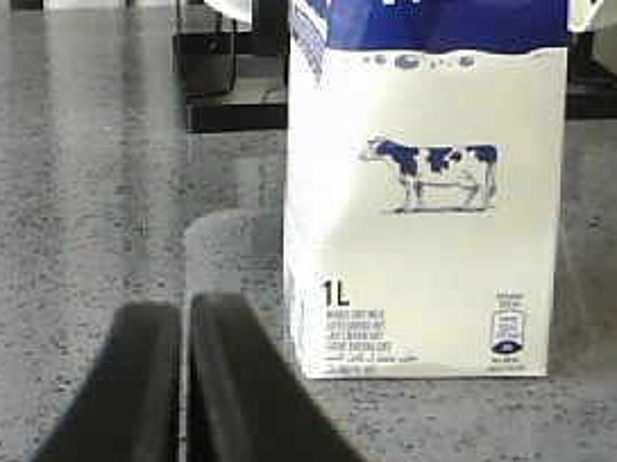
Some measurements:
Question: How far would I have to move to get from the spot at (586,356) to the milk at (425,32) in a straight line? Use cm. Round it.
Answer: 13cm.

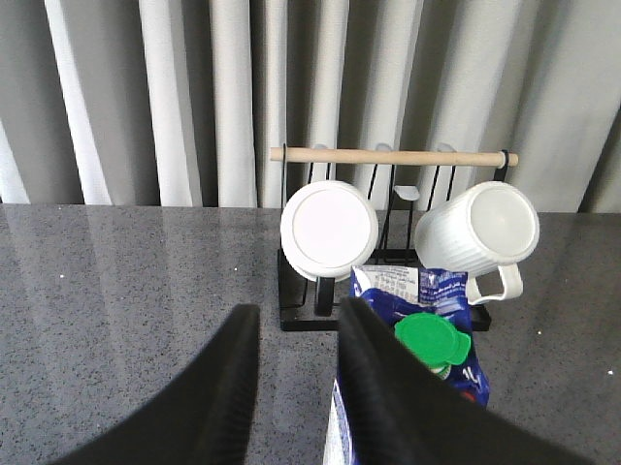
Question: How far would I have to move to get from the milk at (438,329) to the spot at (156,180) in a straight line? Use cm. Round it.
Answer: 56cm.

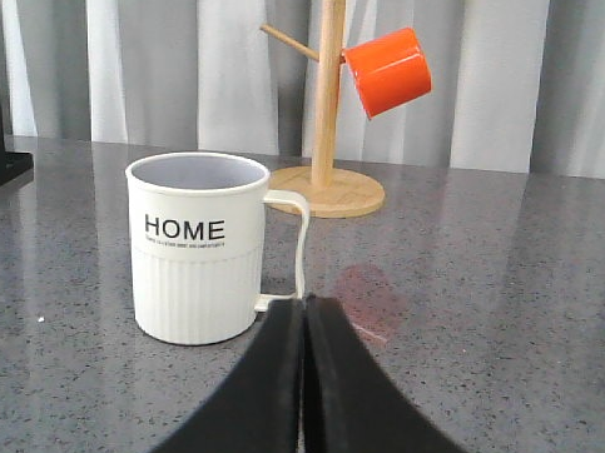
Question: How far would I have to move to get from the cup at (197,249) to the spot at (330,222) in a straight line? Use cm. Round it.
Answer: 24cm.

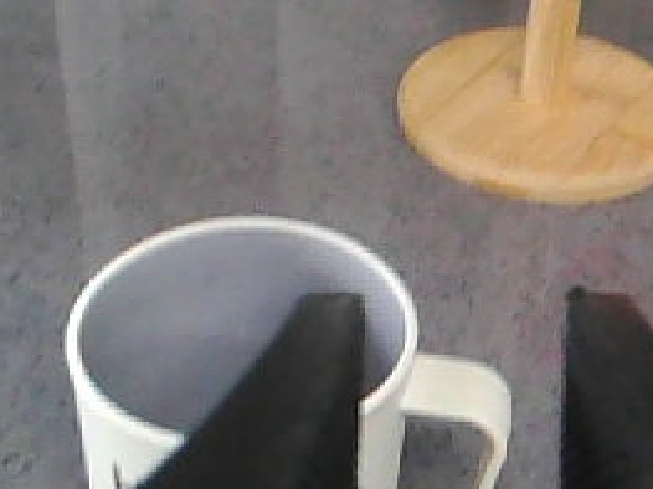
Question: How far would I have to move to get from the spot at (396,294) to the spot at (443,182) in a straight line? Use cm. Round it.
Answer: 20cm.

